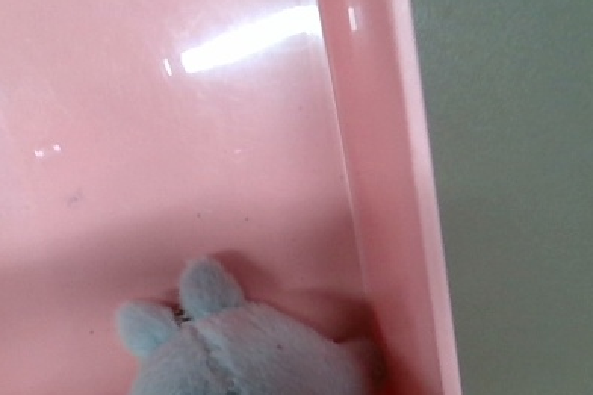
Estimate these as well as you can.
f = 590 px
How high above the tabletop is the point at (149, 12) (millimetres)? 0 mm
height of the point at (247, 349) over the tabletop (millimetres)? 47 mm
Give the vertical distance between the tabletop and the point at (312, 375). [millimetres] 51 mm
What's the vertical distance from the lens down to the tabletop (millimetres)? 223 mm
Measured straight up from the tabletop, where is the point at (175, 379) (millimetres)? 52 mm
